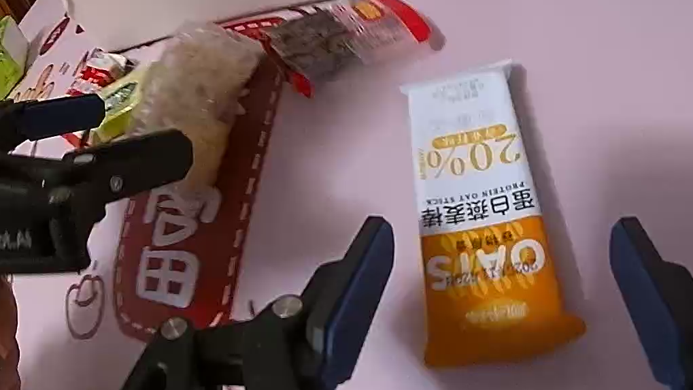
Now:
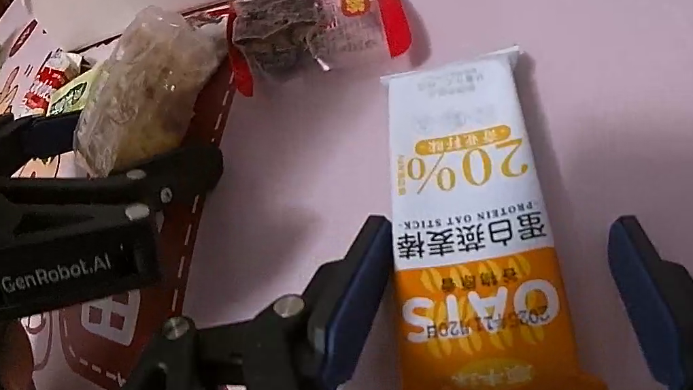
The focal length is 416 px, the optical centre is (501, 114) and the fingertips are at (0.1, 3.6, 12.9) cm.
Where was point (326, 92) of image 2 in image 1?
[359, 93]
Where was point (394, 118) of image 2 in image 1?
[413, 120]
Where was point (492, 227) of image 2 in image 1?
[493, 202]
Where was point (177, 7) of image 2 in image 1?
[214, 17]
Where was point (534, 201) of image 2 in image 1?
[525, 181]
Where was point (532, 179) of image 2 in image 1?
[524, 164]
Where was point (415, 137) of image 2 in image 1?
[432, 135]
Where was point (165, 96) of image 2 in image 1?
[217, 95]
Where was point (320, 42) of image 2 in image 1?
[354, 46]
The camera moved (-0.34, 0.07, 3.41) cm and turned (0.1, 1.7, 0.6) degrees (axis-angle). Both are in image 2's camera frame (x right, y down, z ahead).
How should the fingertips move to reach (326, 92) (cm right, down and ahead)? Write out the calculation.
In image 1: (359, 93)
Lens distortion: too large to triangulate
Depth ≈ 16.0 cm
Right of the camera ≈ -7.2 cm
Down from the camera ≈ -0.9 cm
From the fingertips = (right, down, depth) - fingertips = (-7.2, -0.9, 16.0) - (0.1, 3.6, 12.9) = (-7.3, -4.5, 3.1) cm
If I closed now, would that point be between the fingertips? no
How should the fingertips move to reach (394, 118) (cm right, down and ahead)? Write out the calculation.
In image 1: (413, 120)
Lens distortion: small
With the camera's turn undone = (413, 120) rotated by (-0.1, -1.7, -0.6) degrees = (400, 122)
Shift in x = 400 - 394 = 6 px, too small to triangulate
Depth ≈ 12.9 cm
Right of the camera = (x - centre x) · depth / focal length = (394 - 501) · 12.9 / 416 = -3.3 cm
Down from the camera = (y - centre y) · depth / focal length = (118 - 114) · 12.9 / 416 = 0.1 cm
From the fingertips = (right, down, depth) - fingertips = (-3.3, 0.1, 12.9) - (0.1, 3.6, 12.9) = (-3.4, -3.5, 0.0) cm
If I closed now, would that point be between the fingertips? no
